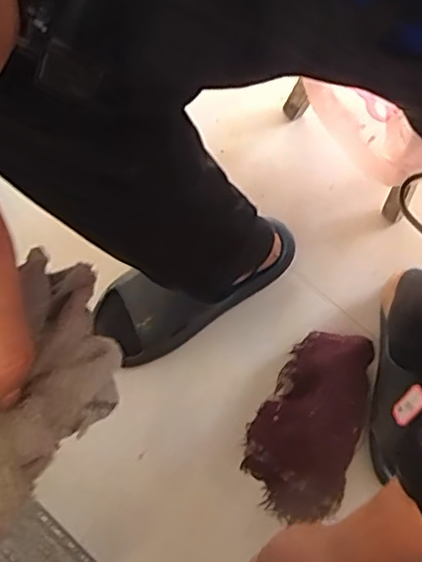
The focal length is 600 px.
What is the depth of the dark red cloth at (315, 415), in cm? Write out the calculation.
Edge pixels: (337, 333), (282, 521)
Physical span ≈ 24.2 cm
Span in the image = sqrt((337 - 282)^2 + (521 - 333)^2) = 196 px
Distance from the camera = focal length * physical span / span in the image = 600 * 24.2 / 196 = 74.1 cm
